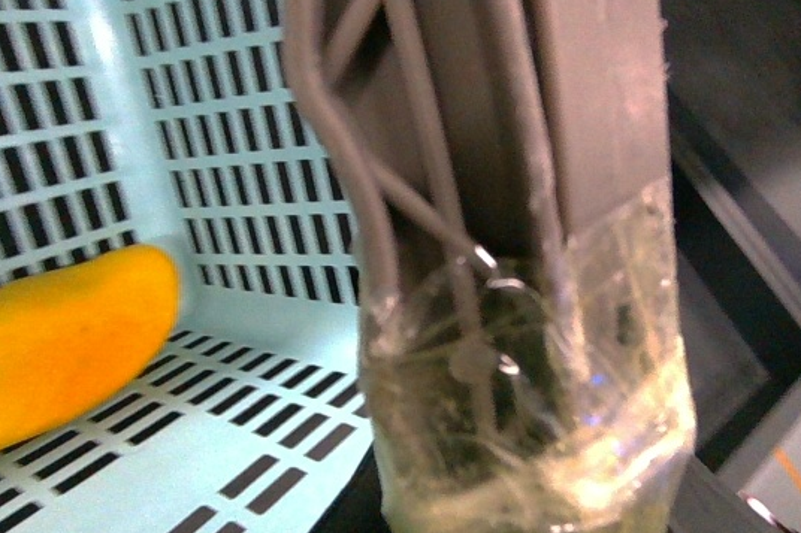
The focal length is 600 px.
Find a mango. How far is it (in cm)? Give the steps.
Location: (60, 345)
Edges: (36, 277), (89, 410)
Span in pixels = sqrt((89 - 36)^2 + (410 - 277)^2) = 143 px
Actual span: about 6.3 cm
Distance = focal length * actual span / span in pixels = 600 * 6.3 / 143 = 26.4 cm
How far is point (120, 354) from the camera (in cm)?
26.8
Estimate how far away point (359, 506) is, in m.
0.076
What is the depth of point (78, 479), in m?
0.227
